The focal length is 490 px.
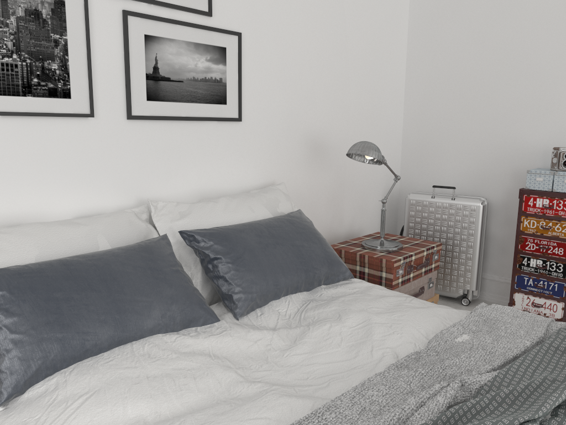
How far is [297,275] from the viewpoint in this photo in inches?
90.0

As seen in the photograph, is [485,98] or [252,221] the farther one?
[485,98]

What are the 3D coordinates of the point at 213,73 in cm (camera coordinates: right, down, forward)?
(-37, -75, 263)

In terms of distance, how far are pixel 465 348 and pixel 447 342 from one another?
0.26ft

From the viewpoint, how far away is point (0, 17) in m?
1.86

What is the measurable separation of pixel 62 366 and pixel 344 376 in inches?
35.5

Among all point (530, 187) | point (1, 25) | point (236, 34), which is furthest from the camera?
point (530, 187)

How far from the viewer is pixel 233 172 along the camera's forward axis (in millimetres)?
2837

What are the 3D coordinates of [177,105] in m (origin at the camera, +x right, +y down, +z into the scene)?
(-0.54, -0.54, 2.49)

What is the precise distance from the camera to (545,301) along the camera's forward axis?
10.9ft

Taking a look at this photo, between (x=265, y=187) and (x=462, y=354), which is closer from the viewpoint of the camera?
(x=462, y=354)

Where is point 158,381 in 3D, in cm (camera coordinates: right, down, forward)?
(-38, 52, 150)

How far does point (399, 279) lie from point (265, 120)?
1.27 metres

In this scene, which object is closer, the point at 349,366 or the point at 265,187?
the point at 349,366

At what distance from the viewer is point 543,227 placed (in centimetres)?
326

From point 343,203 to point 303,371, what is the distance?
2118 mm

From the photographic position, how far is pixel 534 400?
1.44 metres

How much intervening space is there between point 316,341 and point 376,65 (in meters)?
2.58

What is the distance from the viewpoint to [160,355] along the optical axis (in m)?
1.63

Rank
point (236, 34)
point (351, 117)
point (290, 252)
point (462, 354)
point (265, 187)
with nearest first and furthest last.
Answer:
point (462, 354)
point (290, 252)
point (236, 34)
point (265, 187)
point (351, 117)

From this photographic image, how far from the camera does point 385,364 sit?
168cm

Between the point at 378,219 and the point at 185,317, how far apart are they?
8.43 ft

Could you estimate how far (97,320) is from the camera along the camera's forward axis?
1603 mm
